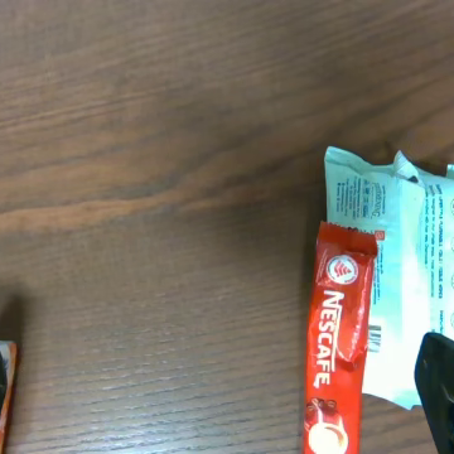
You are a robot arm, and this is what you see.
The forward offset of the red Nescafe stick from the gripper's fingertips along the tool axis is 86mm.
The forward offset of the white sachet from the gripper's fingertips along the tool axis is 102mm.
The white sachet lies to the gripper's right.
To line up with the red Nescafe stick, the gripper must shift right.
